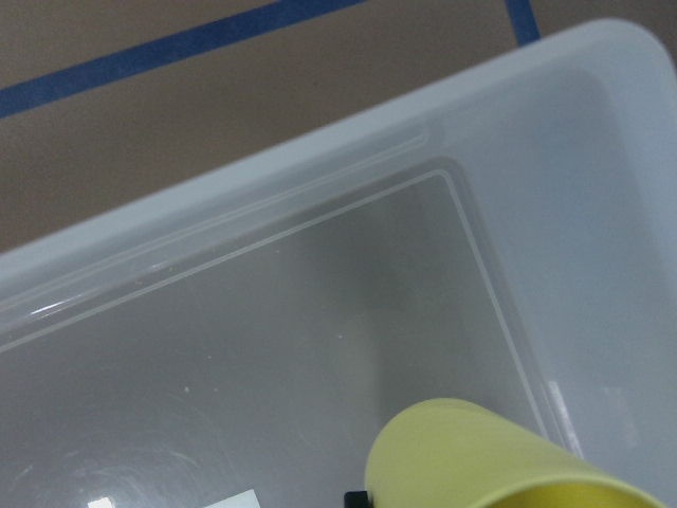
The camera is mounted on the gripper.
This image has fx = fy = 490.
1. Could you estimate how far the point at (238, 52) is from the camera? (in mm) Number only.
188
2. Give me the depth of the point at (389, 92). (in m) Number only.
0.195
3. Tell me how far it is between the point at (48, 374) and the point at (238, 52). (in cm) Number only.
14.3
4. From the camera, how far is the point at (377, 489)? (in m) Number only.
0.156
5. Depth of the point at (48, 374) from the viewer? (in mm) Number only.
188
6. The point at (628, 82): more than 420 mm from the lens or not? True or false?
False
